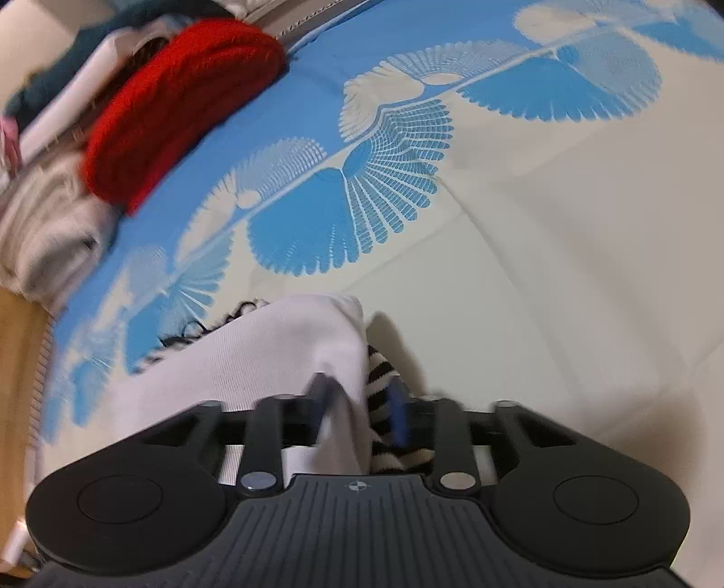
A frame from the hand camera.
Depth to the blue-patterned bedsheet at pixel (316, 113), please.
44.2cm

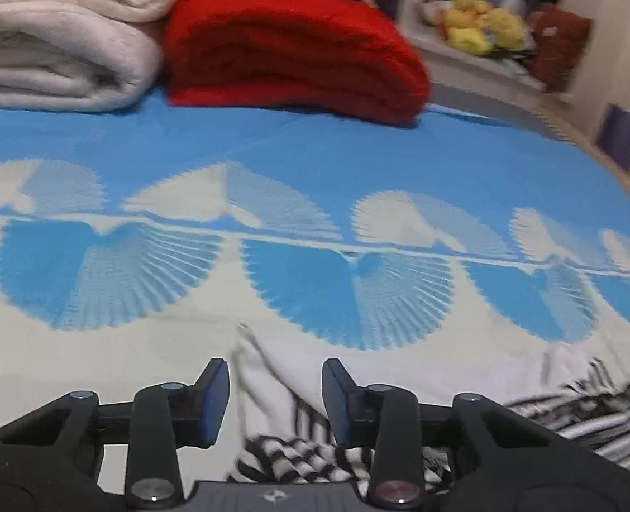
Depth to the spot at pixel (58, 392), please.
26.9cm

